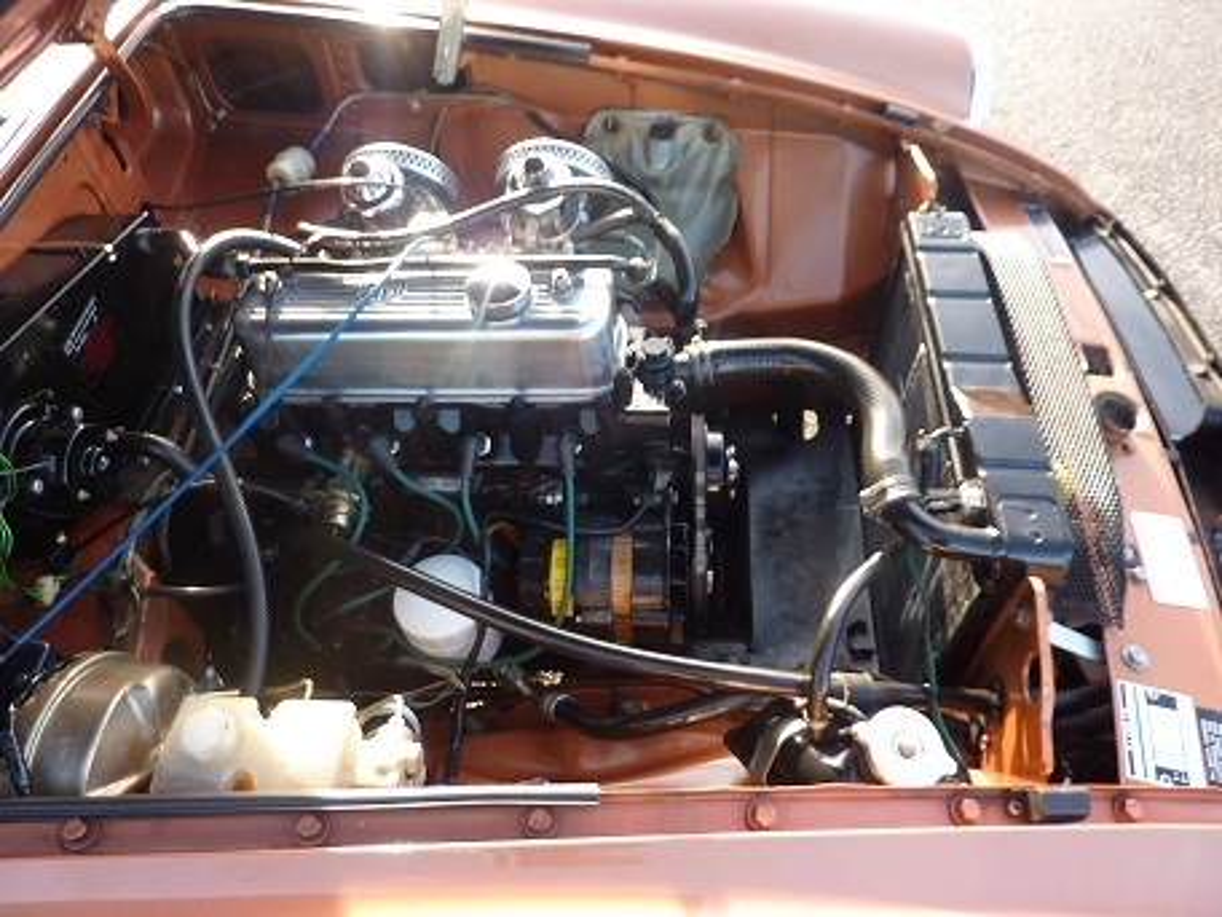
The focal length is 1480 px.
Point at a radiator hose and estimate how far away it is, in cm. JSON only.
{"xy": [869, 419], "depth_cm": 144.9}
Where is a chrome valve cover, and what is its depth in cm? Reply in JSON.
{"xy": [440, 333], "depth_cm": 142.0}
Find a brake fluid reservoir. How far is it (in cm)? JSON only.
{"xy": [258, 746], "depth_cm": 125.8}
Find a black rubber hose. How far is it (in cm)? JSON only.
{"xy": [561, 636], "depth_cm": 140.9}
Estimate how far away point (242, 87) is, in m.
1.898
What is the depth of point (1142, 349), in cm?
166.8
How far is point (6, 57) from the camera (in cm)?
155.1
